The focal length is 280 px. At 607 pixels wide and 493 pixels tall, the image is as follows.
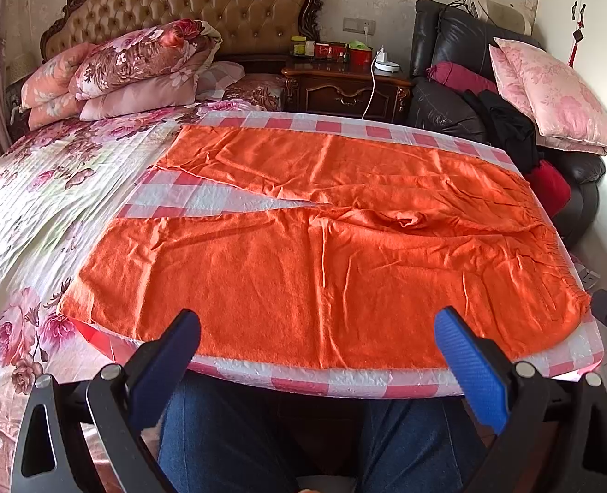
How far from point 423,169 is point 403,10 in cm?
129.3

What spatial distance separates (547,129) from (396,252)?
87.9 cm

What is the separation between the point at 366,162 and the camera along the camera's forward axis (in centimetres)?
49.3

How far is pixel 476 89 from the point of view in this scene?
34.62 inches

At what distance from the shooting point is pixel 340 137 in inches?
21.70

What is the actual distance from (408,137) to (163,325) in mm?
594

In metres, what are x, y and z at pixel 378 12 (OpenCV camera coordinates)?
(0.384, -1.240, 1.098)

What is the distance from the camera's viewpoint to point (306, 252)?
1.145 ft

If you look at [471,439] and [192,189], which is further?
[192,189]

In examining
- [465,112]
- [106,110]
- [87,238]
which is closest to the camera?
[87,238]

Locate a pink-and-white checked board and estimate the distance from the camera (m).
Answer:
[348, 378], 0.254 m

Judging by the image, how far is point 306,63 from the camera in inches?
43.57

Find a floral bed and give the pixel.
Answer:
(44, 187)

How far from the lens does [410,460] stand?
9.91 inches

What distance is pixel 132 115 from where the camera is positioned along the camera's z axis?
0.988 metres

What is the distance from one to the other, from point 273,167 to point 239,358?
325 mm

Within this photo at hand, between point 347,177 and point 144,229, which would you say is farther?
point 347,177

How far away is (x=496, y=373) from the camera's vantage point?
0.066 metres

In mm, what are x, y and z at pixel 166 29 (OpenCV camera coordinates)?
(-543, -817, 765)
